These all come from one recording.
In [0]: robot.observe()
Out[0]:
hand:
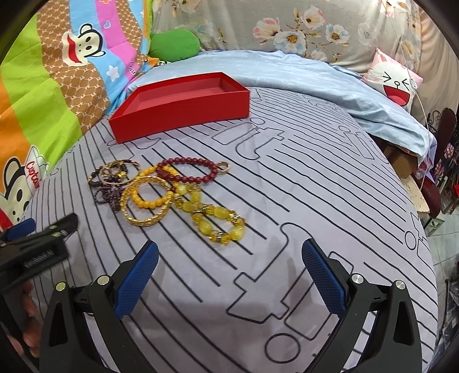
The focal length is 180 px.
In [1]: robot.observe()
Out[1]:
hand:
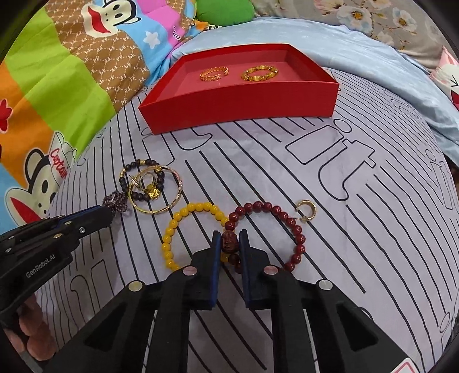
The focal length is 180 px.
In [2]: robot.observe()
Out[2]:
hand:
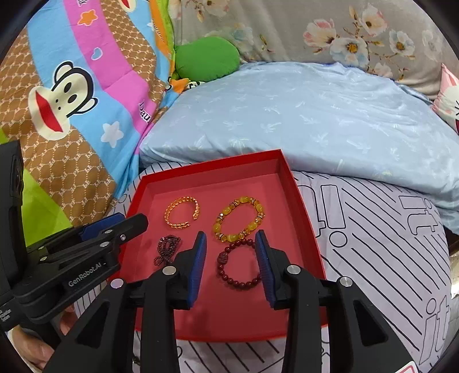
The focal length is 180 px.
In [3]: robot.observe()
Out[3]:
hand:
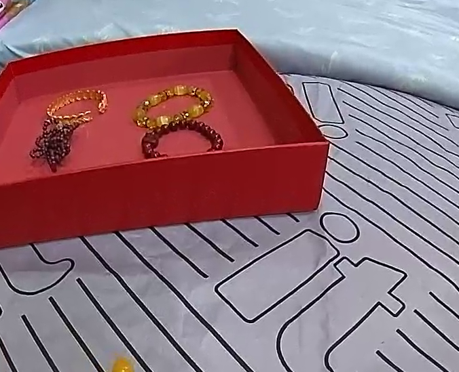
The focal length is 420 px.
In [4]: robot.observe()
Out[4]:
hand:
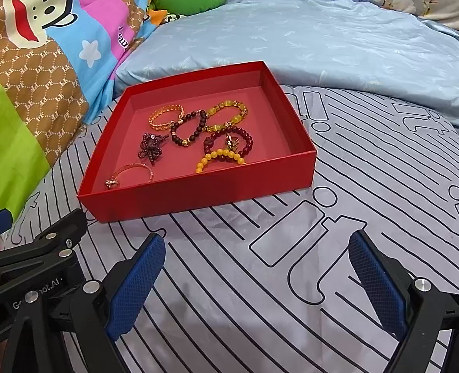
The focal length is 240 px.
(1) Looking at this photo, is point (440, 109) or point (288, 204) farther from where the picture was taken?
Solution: Point (440, 109)
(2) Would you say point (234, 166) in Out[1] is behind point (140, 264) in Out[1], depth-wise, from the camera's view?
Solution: Yes
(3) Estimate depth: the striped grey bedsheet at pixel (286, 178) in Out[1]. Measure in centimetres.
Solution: 15.3 cm
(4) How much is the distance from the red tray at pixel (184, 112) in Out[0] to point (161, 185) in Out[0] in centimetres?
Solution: 13.6 cm
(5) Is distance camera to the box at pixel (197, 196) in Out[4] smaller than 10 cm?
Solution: No
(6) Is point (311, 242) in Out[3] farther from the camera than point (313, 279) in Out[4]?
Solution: Yes
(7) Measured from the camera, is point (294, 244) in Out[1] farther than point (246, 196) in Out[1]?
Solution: No
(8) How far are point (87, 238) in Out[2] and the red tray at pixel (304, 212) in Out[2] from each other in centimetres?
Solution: 22.4 cm
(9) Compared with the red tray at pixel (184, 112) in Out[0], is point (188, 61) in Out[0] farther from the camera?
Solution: Yes
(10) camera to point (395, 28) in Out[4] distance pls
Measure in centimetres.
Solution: 53.8 cm
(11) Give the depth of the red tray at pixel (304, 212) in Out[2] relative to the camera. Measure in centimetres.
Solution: 18.0 cm
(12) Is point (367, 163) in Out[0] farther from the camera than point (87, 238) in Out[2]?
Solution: Yes
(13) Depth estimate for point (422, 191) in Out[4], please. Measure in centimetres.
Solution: 21.0 cm
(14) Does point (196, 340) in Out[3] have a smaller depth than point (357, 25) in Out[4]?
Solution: Yes
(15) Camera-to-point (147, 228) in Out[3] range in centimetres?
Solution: 25.1 cm
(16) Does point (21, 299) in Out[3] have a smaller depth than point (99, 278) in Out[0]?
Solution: No
